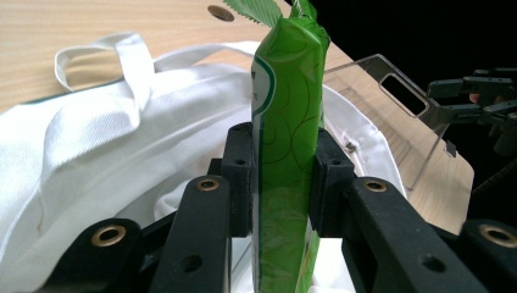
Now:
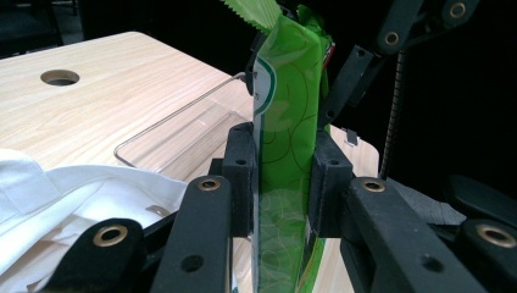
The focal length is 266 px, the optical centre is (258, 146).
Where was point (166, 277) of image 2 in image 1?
on the gripper
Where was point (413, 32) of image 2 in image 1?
moved
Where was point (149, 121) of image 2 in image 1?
hidden
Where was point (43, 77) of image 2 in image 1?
[209, 9]
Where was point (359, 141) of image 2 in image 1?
[456, 153]
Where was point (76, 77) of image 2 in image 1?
[230, 17]
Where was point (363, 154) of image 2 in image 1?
[460, 166]
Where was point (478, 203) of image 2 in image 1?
out of view
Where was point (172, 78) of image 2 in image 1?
hidden
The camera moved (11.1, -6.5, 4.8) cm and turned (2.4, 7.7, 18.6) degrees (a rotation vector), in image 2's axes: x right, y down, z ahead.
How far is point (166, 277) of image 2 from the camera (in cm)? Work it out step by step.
In image 1: it moves with the camera, so can't triangulate
Estimated depth ≈ 4.8 cm
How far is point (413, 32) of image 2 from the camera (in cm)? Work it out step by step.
In image 1: it moved, so can't triangulate
Estimated depth ≈ 10.4 cm
